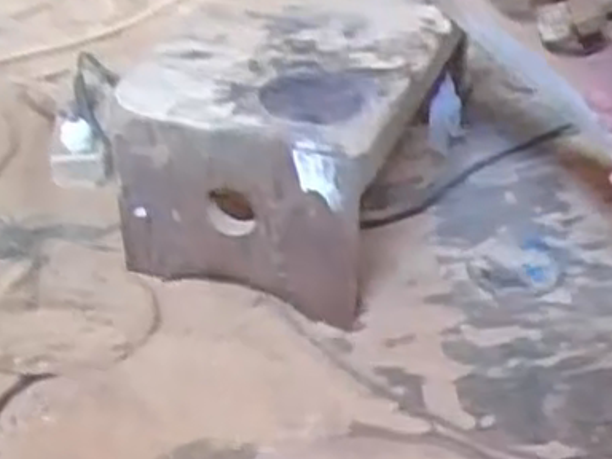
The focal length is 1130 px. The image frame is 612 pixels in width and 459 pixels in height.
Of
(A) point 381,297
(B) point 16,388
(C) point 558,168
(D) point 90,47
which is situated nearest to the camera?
(B) point 16,388

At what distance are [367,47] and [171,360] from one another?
327 millimetres

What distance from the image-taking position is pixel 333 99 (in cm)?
93.8

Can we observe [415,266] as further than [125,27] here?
No

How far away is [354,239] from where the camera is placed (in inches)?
38.20

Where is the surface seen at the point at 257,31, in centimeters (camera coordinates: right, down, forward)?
(-4.4, -18.1, 104.5)

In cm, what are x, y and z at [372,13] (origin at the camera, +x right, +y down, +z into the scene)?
(6.3, -20.5, 108.2)

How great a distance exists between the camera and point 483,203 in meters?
1.186

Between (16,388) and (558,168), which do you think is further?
(558,168)

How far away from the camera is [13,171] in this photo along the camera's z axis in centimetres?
117.3

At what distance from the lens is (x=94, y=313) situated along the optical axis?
1.004 metres

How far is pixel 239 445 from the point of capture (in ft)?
2.894

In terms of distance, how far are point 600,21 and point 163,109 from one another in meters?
0.651

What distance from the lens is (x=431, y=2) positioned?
1125mm

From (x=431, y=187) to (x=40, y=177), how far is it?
1.329ft

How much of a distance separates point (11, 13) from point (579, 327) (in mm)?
895

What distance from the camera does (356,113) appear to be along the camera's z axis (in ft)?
3.023

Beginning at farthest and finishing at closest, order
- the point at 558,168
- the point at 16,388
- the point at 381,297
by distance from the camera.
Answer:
1. the point at 558,168
2. the point at 381,297
3. the point at 16,388

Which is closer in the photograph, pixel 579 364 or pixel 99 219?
pixel 579 364

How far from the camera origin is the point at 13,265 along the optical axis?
103.0cm

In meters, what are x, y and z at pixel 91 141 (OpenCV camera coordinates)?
(-0.218, -0.090, 1.172)

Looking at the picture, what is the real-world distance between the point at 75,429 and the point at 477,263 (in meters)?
0.422

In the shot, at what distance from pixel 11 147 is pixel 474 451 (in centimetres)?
61.4
